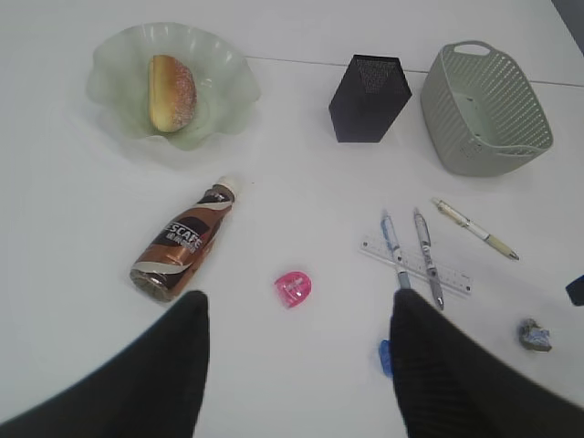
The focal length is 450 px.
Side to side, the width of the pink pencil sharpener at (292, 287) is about 4.2cm.
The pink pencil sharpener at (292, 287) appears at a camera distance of 53.0cm.
